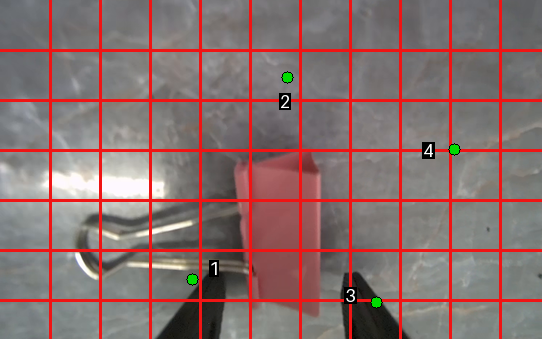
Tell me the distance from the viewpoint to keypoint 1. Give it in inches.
3.8 inches
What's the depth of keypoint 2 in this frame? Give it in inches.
2.9 inches
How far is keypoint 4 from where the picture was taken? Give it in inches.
3.7 inches
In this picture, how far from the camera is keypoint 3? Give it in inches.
3.1 inches
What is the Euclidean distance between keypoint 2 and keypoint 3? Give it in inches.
2.8 inches
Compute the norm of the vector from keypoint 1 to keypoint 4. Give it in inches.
4.4 inches
